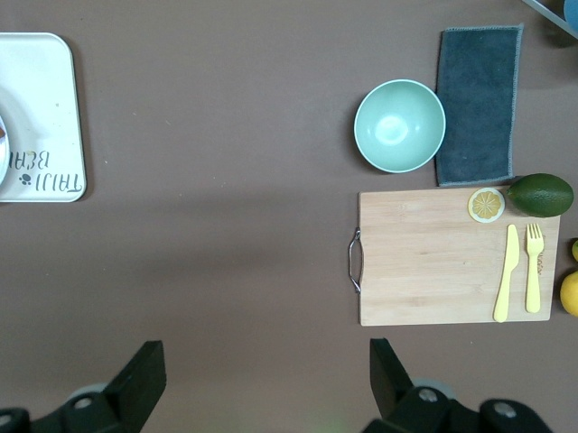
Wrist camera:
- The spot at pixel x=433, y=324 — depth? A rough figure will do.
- 61 cm
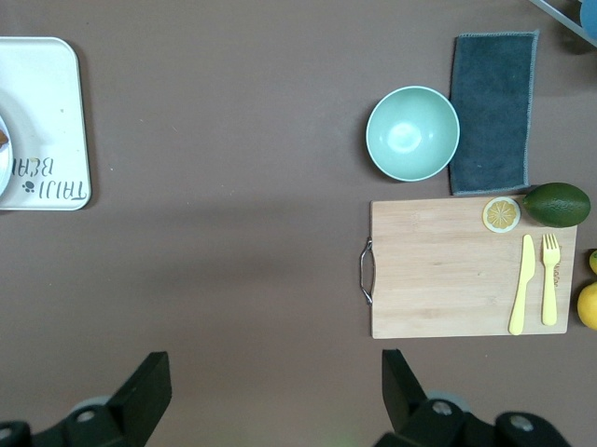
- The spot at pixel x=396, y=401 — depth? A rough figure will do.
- 12 cm
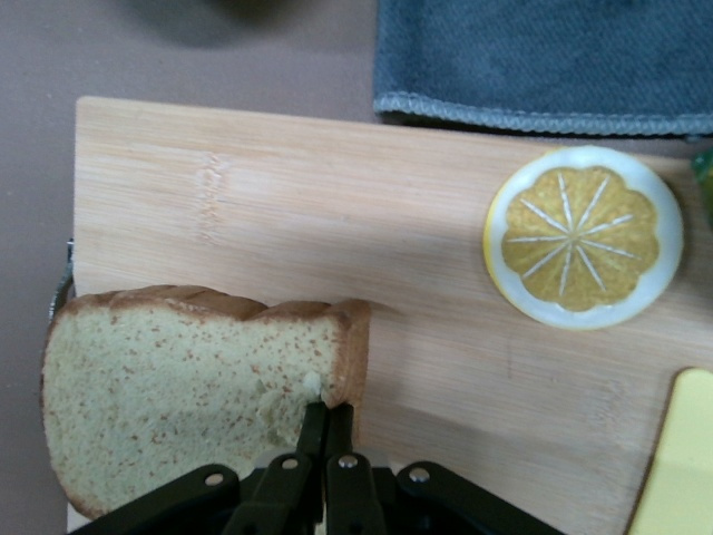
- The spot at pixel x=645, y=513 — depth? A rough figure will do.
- 15 cm
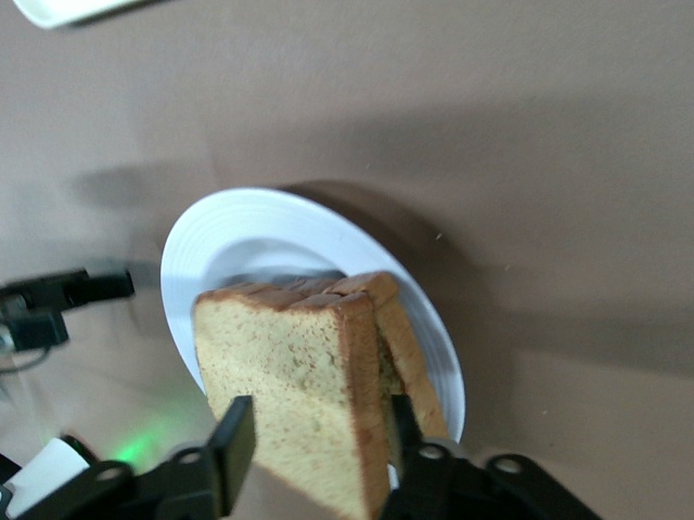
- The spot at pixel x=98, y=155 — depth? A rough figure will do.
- 31 cm
